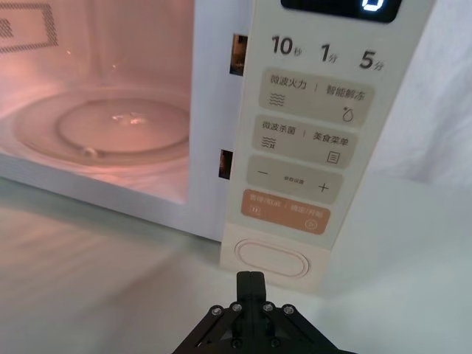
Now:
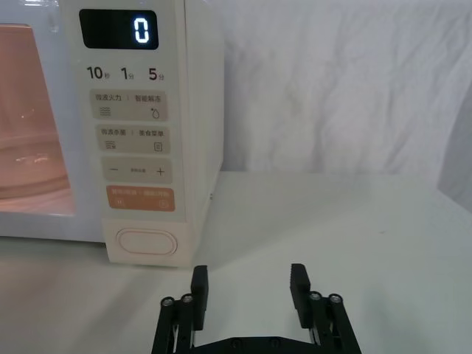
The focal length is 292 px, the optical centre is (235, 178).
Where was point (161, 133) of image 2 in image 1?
[344, 142]
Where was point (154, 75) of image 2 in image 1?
[368, 62]
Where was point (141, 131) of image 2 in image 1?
[317, 134]
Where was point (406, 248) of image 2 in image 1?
out of view
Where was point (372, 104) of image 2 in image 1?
out of view
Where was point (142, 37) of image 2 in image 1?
[373, 2]
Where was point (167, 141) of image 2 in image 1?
[349, 153]
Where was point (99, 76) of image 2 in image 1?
[285, 51]
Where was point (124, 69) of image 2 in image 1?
[326, 47]
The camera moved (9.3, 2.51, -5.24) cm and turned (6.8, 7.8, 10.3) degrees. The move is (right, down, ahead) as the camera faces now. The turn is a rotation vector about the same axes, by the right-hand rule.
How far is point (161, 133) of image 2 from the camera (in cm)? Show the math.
Match in image 1: (344, 142)
Lens distortion: small
Corrected for the turn = (344, 142) rotated by (-6.8, -7.8, -10.3) degrees = (295, 163)
Parallax in x = 295 − 161 = 134 px
Pixels from centre = 295 − 235 = 60 px
Depth = (focal length × move right − pixels from centre × move ahead) ÷ parallax = (292 × 9.3 − 60 × (-5.24)) ÷ 134 = (2715.6 − (-314.4)) ÷ 134 = 3030 ÷ 134 = 22.6 cm
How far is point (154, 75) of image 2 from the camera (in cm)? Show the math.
Match in image 1: (368, 62)
Lens distortion: small
Corrected for the turn = (368, 62) rotated by (-6.8, -7.8, -10.3) degrees = (301, 88)
Parallax in x = 301 − 154 = 147 px
Pixels from centre = 301 − 235 = 66 px
Depth = (focal length × move right − pixels from centre × move ahead) ÷ parallax = (292 × 9.3 − 66 × (-5.24)) ÷ 147 = (2715.6 − (-345.84)) ÷ 147 = 3061.44 ÷ 147 = 20.8 cm
